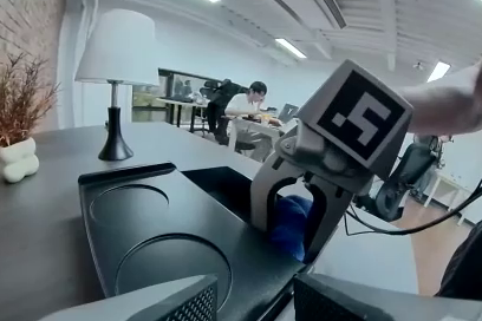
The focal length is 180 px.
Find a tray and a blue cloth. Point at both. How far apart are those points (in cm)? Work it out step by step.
Tray: pixel (155, 228), depth ≈ 14.8 cm
Blue cloth: pixel (291, 210), depth ≈ 19.0 cm
Offset across the image ≈ 13.1 cm
Depth offset = 19.0 − 14.8 = 4.2 cm
Distance = √(offset across the image² + depth offset²) = √(13.1² + 4.2²) = 13.8 cm
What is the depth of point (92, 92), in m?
2.276
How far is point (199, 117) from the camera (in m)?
3.470
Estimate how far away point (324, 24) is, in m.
2.478
